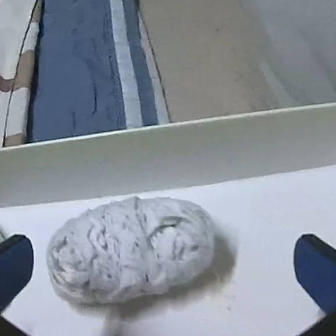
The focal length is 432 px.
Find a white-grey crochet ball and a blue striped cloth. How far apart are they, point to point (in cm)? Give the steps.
White-grey crochet ball: pixel (130, 258), depth: about 17.8 cm
Blue striped cloth: pixel (89, 43), depth: about 33.0 cm
Gap across the image: about 13.2 cm
Depth gap = 33.0 - 17.8 = 15.2 cm
Distance = sqrt(gap across the image^2 + depth gap^2) = sqrt(13.2^2 + 15.2^2) = 20.1 cm
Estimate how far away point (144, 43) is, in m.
0.345
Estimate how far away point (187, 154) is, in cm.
22.0
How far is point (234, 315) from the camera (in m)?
0.191
